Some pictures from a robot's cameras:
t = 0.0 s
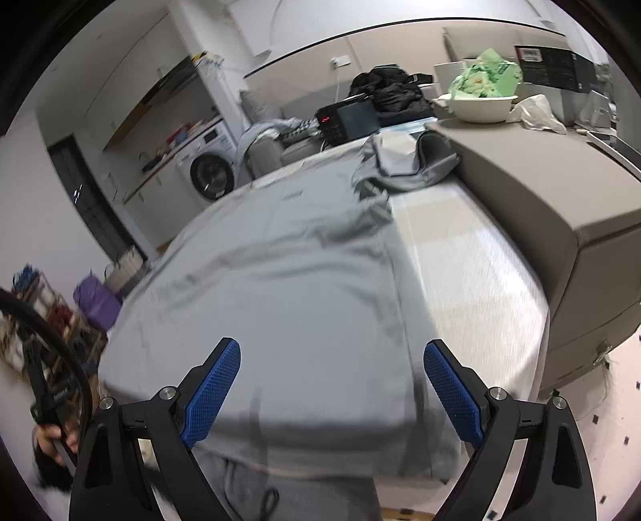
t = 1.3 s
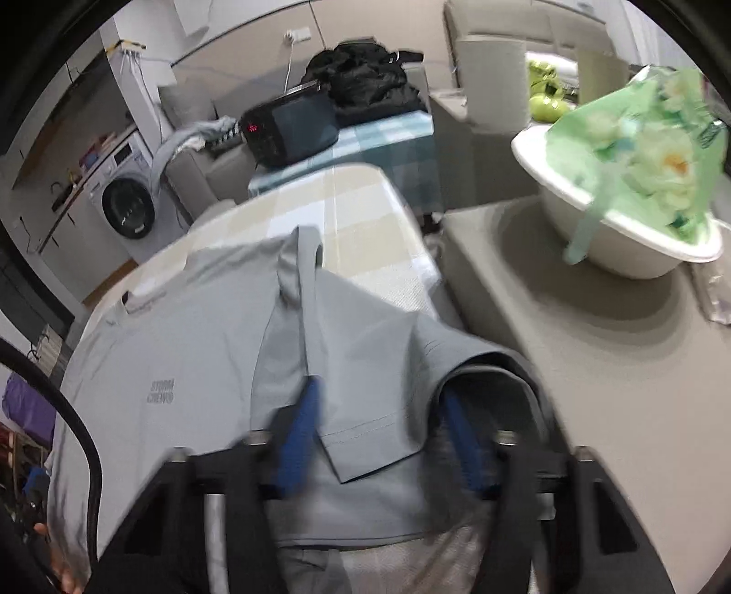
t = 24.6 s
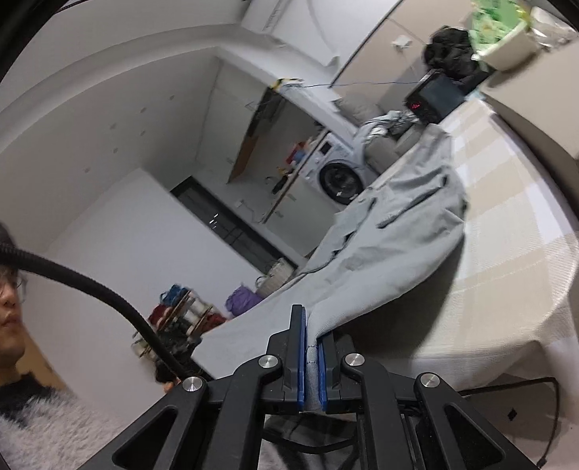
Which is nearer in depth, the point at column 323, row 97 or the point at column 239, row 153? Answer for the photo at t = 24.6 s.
point at column 323, row 97
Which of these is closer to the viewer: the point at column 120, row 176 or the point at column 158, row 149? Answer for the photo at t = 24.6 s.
point at column 120, row 176
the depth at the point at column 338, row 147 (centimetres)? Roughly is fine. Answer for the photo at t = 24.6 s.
233
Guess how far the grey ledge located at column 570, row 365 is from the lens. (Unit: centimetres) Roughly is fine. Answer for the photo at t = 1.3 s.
10
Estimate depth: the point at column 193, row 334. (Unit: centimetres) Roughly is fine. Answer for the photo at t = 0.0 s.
25
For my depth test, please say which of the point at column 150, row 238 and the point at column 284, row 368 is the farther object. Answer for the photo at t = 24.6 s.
point at column 150, row 238
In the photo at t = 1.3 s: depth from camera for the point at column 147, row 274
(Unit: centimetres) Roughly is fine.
38
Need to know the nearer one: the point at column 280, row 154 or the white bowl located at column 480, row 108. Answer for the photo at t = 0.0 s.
white bowl located at column 480, row 108
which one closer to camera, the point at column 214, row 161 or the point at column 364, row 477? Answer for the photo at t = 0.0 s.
point at column 364, row 477
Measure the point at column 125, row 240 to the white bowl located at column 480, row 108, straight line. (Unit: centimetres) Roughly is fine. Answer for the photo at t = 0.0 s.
374
